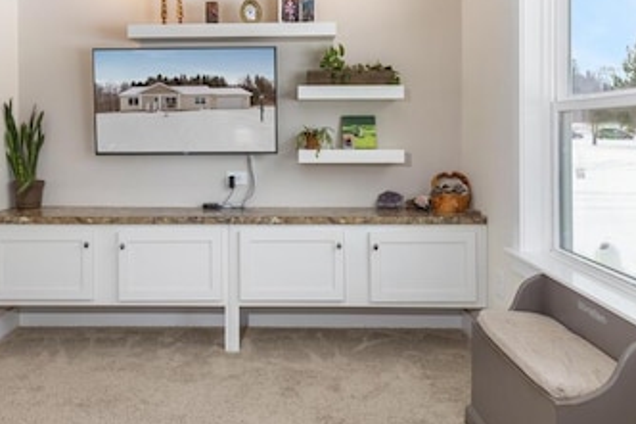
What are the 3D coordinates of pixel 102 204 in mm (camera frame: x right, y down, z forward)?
(-1389, -53, 3552)

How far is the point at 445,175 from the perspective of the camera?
3.48 m

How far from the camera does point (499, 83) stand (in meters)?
2.97

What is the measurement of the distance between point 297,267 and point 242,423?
3.19ft

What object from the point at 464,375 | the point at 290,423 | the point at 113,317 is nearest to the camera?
the point at 290,423

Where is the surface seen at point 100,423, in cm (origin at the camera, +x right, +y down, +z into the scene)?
(-91, 87, 240)

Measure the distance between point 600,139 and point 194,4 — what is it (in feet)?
7.87

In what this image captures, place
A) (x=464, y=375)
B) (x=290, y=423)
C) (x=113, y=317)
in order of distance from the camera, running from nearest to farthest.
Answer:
(x=290, y=423) → (x=464, y=375) → (x=113, y=317)

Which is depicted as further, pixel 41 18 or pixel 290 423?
pixel 41 18

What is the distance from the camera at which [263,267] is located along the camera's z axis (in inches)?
126

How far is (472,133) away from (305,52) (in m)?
1.11

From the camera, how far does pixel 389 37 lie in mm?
3541

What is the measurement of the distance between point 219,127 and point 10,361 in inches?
67.9

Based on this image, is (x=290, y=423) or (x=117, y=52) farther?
(x=117, y=52)

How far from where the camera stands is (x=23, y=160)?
3295mm

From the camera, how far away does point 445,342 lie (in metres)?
3.51

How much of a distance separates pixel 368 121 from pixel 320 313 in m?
1.23

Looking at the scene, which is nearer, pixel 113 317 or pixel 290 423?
pixel 290 423

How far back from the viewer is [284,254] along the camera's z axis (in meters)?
3.20

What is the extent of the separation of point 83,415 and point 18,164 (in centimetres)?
161

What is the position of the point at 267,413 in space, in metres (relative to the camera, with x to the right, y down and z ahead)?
(-0.23, 0.85, 2.54)

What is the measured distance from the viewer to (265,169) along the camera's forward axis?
3587 mm

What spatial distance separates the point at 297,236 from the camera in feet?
10.5
